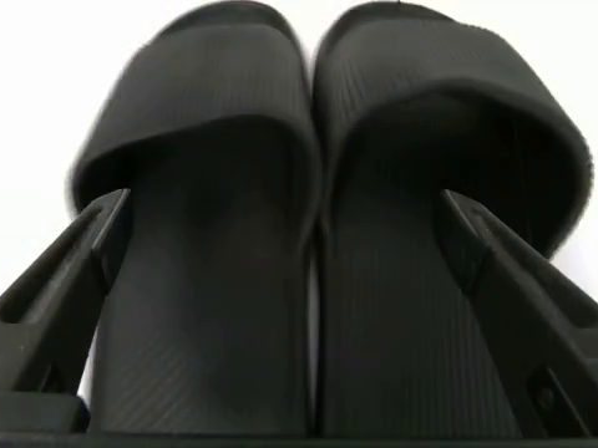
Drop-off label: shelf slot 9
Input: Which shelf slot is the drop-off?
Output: The drop-off is shelf slot 9.
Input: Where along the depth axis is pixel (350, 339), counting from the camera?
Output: roughly 0.145 m
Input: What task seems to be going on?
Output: The gripper seems to be reaching for a pair of black slippers, perhaps to pick them up or move them.
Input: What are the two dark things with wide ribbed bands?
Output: A pair of black slippers
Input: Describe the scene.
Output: Two black slide slippers sit side by side on a plain white surface, with their wide ribbed straps at the top of the view. Dark gripper fingers reach in from the lower left and lower right. The image is slightly blurry.
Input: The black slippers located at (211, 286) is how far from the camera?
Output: roughly 0.151 m
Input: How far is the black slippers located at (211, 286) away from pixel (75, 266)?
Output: roughly 0.071 m
